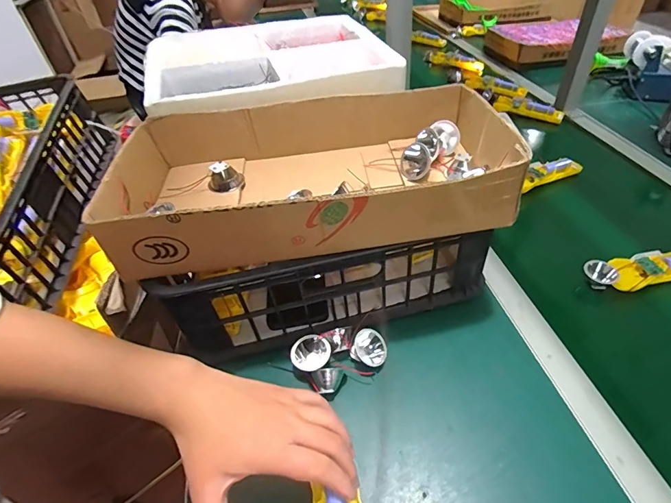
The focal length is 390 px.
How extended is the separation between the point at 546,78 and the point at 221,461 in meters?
1.215

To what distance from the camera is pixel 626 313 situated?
853mm

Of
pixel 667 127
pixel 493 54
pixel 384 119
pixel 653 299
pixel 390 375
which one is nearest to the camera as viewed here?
pixel 390 375

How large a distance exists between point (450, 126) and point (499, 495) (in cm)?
43.0

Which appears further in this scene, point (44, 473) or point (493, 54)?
point (493, 54)

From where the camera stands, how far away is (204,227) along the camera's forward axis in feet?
1.196

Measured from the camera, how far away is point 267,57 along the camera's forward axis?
653 mm

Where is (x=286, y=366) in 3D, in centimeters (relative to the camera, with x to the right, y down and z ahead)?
(-5.6, 13.8, 46.8)

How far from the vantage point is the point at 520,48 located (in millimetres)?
1054

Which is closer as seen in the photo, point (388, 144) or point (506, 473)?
point (506, 473)

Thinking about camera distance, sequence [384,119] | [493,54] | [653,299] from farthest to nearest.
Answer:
[493,54] > [653,299] > [384,119]

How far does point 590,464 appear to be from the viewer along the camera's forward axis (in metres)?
0.343

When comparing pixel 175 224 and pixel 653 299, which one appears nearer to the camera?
pixel 175 224

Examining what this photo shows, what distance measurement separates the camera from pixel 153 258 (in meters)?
0.385

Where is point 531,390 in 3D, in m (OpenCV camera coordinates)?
(0.219, 0.155, 0.408)

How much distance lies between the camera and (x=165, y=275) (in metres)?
0.402

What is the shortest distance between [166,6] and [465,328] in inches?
47.16

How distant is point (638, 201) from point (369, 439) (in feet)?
2.665

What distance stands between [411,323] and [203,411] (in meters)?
0.274

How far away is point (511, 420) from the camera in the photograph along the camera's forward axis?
1.282ft

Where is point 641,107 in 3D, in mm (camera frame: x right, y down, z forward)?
(767, -363, 889)

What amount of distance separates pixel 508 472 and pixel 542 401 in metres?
0.086

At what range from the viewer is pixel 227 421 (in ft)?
0.989
